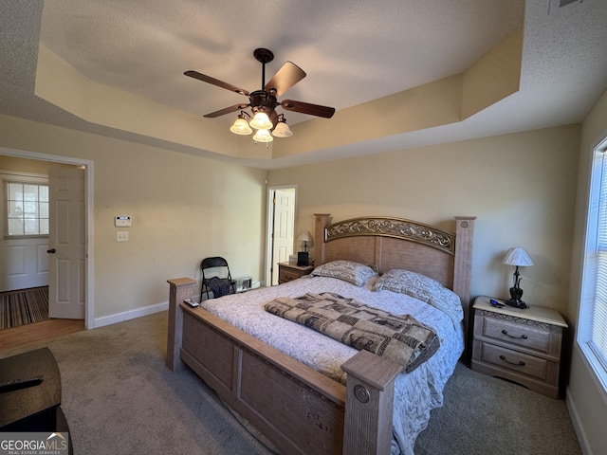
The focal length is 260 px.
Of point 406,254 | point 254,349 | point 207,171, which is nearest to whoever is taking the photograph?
point 254,349

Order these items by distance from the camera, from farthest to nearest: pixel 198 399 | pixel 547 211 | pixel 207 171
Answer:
pixel 207 171, pixel 547 211, pixel 198 399

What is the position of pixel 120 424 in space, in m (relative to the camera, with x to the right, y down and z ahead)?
(-1.28, 1.38, 1.79)

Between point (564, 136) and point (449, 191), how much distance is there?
3.38 feet

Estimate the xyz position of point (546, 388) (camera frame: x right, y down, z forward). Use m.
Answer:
(2.05, 1.36, 2.16)

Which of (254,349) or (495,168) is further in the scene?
(495,168)

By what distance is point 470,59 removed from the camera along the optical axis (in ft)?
6.86

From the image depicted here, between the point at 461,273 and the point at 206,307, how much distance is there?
102 inches

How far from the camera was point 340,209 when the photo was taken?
12.8 ft

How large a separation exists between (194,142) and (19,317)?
336 centimetres

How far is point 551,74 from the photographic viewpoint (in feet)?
5.21

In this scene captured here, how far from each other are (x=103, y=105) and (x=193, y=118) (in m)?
1.01

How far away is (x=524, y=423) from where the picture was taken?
188 centimetres

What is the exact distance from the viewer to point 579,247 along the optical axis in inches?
82.7

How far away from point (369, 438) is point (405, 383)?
17.8 inches

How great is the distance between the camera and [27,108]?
7.92 feet

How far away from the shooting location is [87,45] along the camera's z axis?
204 cm

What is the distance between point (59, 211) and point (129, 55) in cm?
251

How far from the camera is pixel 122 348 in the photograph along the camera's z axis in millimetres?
2760

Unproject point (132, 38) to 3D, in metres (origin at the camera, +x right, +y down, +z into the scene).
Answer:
(-1.30, -1.44, 1.95)

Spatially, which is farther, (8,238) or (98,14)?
(8,238)

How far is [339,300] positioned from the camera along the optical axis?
238 centimetres

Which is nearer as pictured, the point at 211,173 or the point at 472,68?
the point at 472,68
